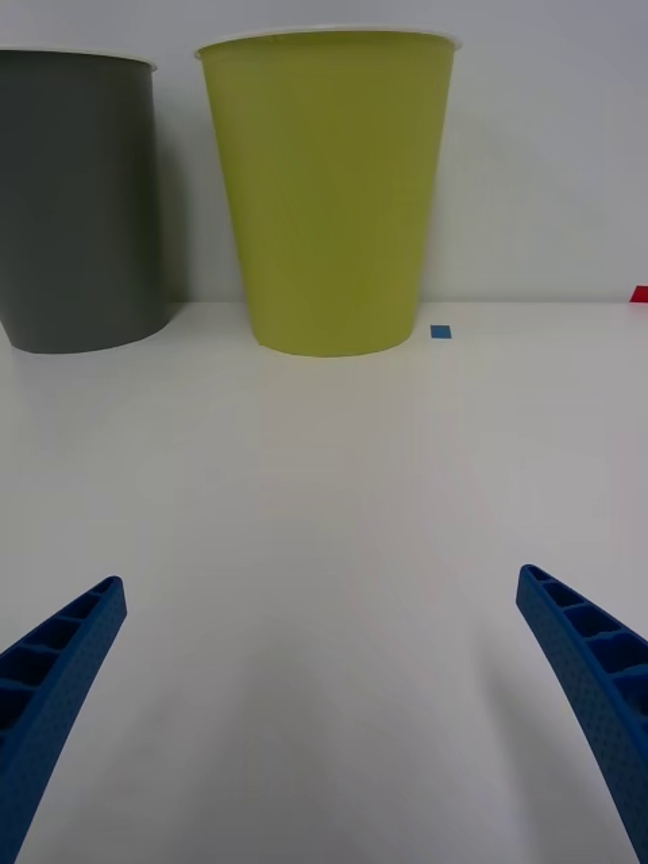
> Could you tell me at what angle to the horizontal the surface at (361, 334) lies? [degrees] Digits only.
87
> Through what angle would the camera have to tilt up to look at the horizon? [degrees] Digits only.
30
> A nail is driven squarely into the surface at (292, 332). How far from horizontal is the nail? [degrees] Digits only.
4
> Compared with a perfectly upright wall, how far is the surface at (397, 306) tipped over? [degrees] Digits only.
6
